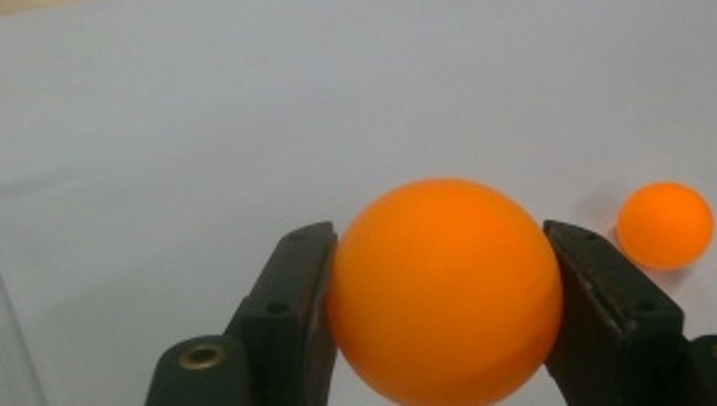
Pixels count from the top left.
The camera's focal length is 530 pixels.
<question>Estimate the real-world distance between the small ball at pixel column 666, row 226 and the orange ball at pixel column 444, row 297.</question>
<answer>They're about 19.5 cm apart.</answer>
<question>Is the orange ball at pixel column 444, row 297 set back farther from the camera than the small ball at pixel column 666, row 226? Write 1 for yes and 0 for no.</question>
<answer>0</answer>
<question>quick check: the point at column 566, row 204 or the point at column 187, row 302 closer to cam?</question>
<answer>Pretty sure it's the point at column 187, row 302.</answer>
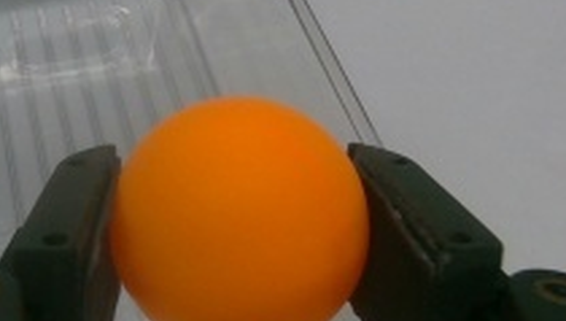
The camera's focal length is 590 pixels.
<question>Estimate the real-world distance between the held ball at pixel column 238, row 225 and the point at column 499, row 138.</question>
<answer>They're about 18.4 cm apart.</answer>
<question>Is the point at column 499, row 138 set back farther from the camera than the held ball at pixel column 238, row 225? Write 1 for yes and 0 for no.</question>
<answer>1</answer>
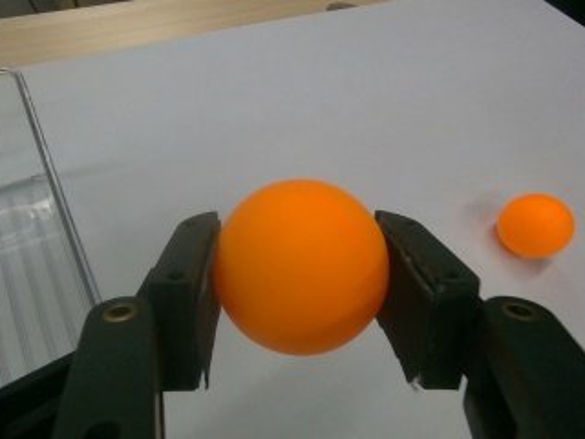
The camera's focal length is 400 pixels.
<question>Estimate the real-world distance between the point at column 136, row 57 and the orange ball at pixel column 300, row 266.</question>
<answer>They're about 29.7 cm apart.</answer>
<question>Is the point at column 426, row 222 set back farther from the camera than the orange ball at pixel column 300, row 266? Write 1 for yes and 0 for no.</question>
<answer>1</answer>
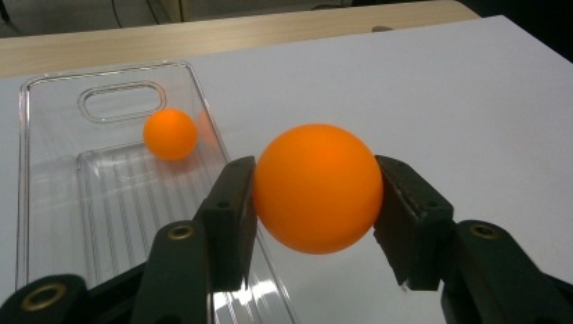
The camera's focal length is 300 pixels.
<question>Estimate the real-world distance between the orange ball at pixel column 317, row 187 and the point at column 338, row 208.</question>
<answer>They're about 0.7 cm apart.</answer>
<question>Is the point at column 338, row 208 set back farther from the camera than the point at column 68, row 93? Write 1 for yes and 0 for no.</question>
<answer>0</answer>
